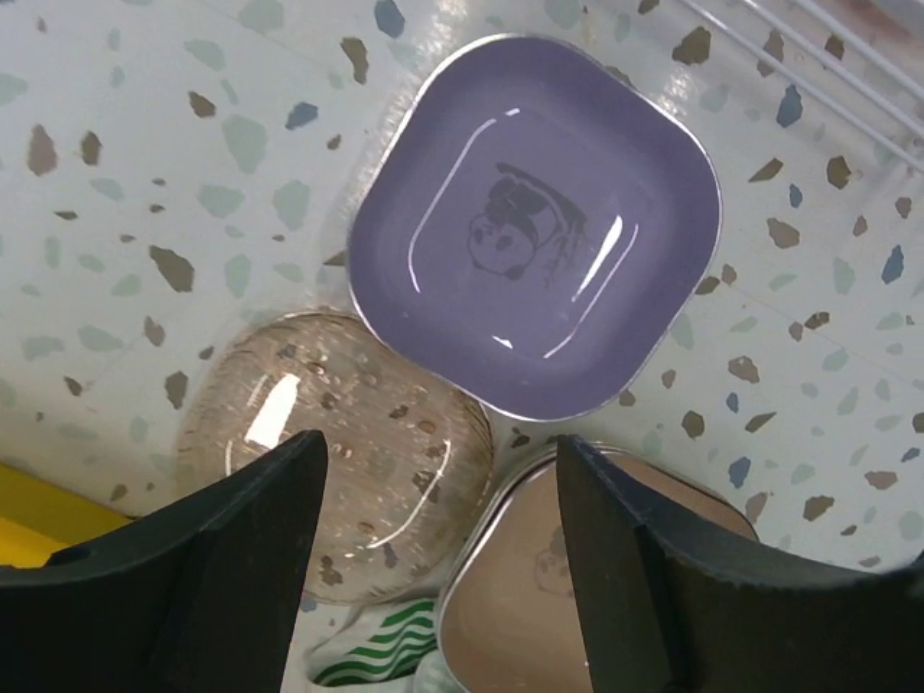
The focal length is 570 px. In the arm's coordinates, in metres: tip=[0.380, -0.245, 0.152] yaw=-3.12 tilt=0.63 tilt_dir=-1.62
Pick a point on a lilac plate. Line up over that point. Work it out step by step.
Lilac plate: pixel (534, 237)
Going straight down, the gripper lands at: (436, 353)
Offset right in the picture ≈ 0.048 m
Offset up in the picture ≈ 0.052 m
Picture right, in the arm's axes = (cos(yaw), sin(yaw)) = (cos(-3.12), sin(-3.12)) = (-1.000, -0.022)
Picture up, in the arm's axes = (-sin(yaw), cos(yaw)) = (0.022, -1.000)
Move = offset right · picture right + offset up · picture up = 0.048 · (-1.000, -0.022) + 0.052 · (0.022, -1.000) = (-0.047, -0.053) m
New position = tip + move = (0.380, -0.245) + (-0.047, -0.053) = (0.333, -0.298) m
Length of the move = √((-0.047)² + (-0.053)²) = 0.071 m
Lined up before moving (within 0.02 m)? 0.071 ≥ 0.02, so no
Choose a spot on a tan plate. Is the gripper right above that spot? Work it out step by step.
Tan plate: pixel (508, 614)
Going straight down, the gripper lands at: (436, 353)
Offset right in the picture ≈ 0.038 m
Offset up in the picture ≈ -0.147 m
Picture right, in the arm's axes = (cos(yaw), sin(yaw)) = (cos(-3.12), sin(-3.12)) = (-1.000, -0.022)
Picture up, in the arm's axes = (-sin(yaw), cos(yaw)) = (0.022, -1.000)
Move = offset right · picture right + offset up · picture up = 0.038 · (-1.000, -0.022) + (-0.147) · (0.022, -1.000) = (-0.041, 0.146) m
New position = tip + move = (0.380, -0.245) + (-0.041, 0.146) = (0.339, -0.099) m
Length of the move = √((-0.041)² + 0.146²) = 0.152 m
Lined up (within 0.02 m)? 0.152 ≥ 0.02, so no
